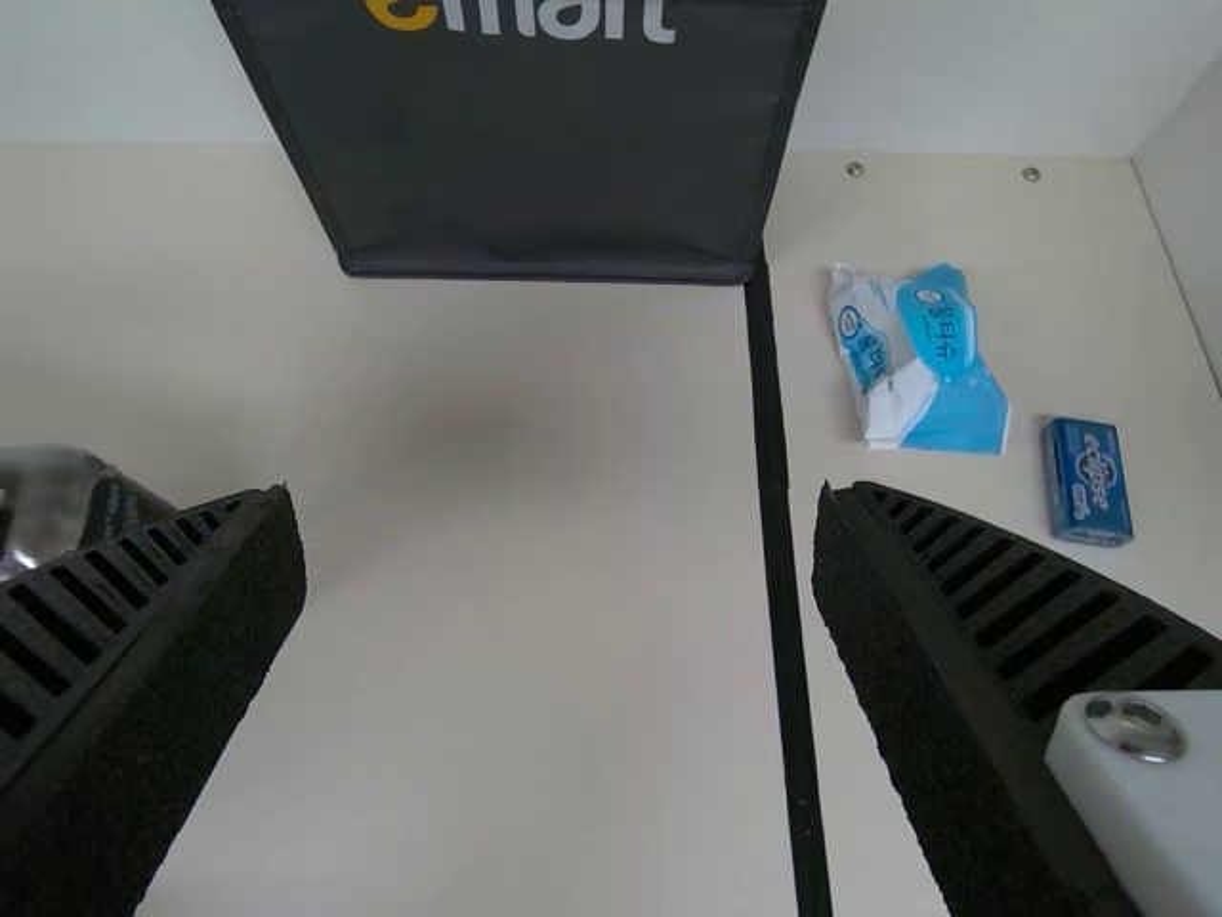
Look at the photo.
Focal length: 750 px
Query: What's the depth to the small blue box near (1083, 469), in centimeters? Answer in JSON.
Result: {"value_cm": 45.9}
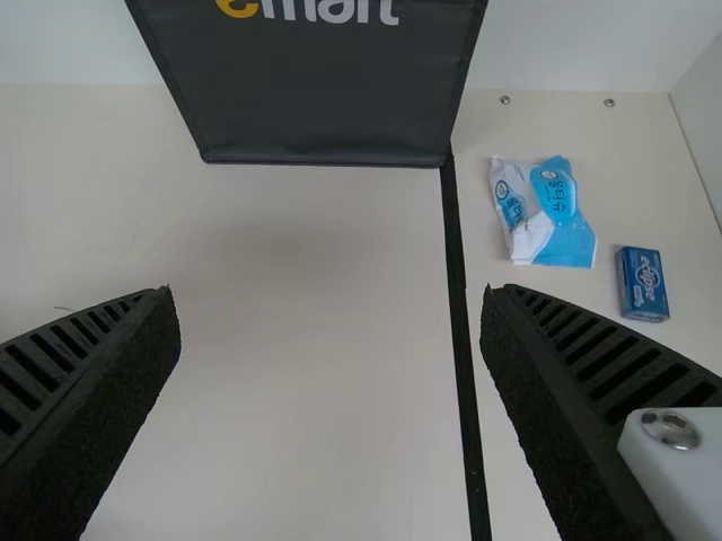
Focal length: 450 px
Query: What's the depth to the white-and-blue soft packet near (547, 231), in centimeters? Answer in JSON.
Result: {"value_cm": 44.5}
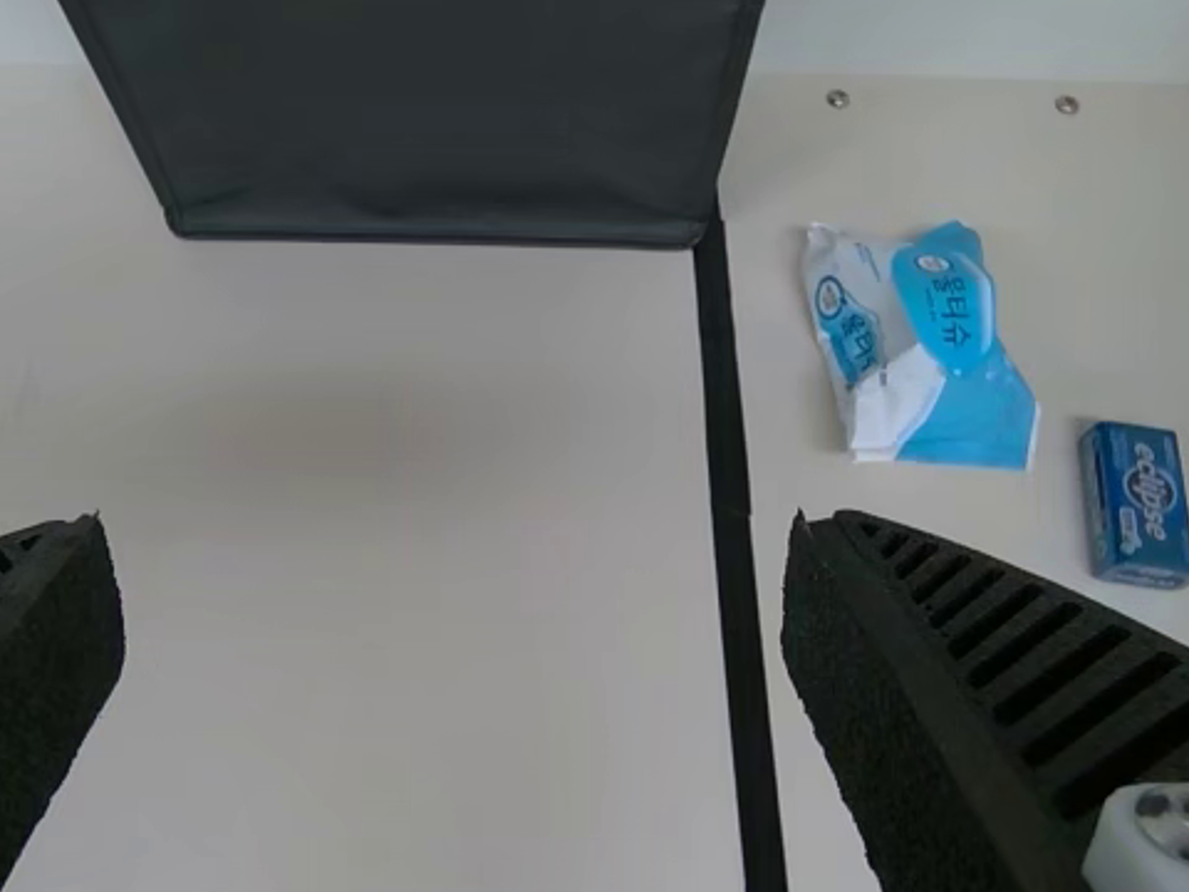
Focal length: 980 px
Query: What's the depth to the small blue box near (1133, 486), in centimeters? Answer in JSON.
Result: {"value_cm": 45.9}
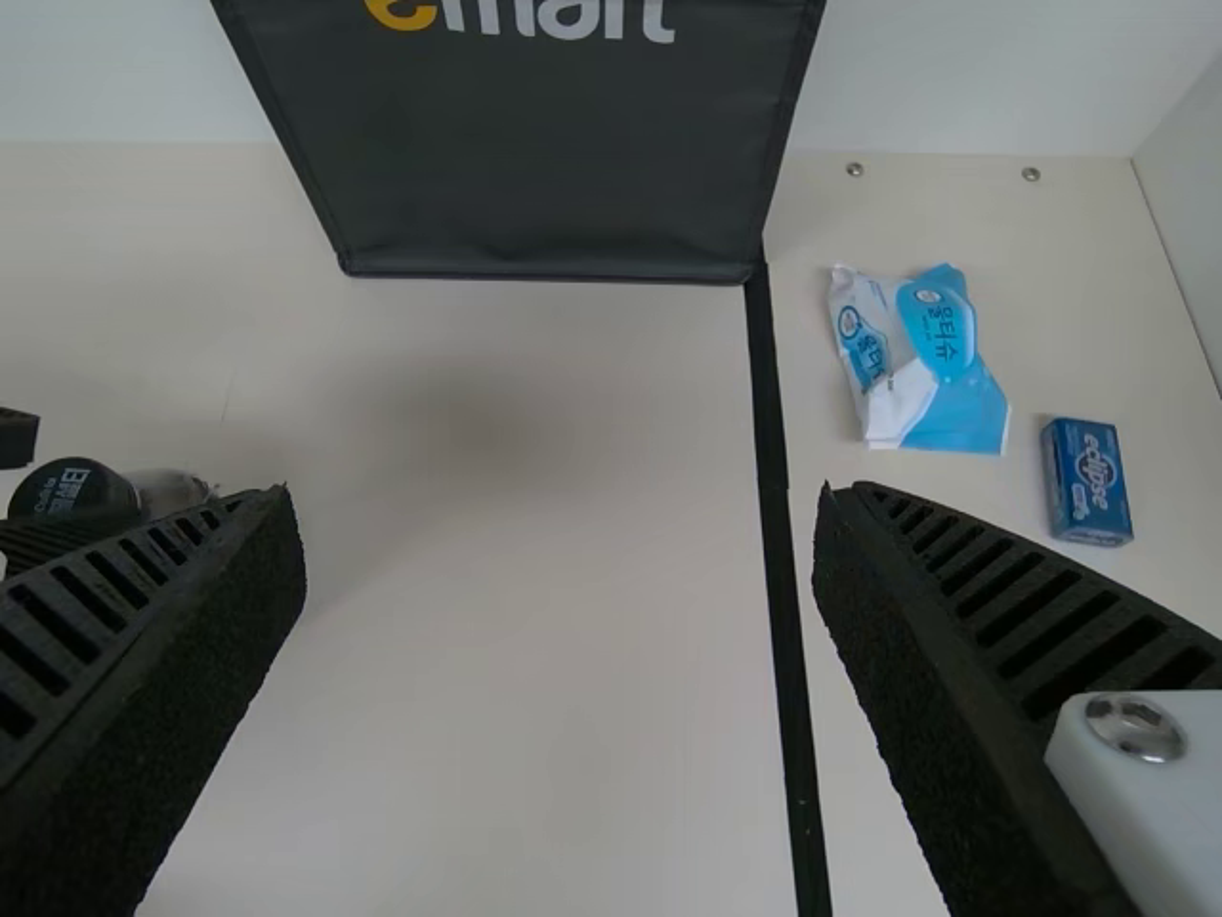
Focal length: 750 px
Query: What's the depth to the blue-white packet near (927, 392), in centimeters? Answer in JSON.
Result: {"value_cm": 44.5}
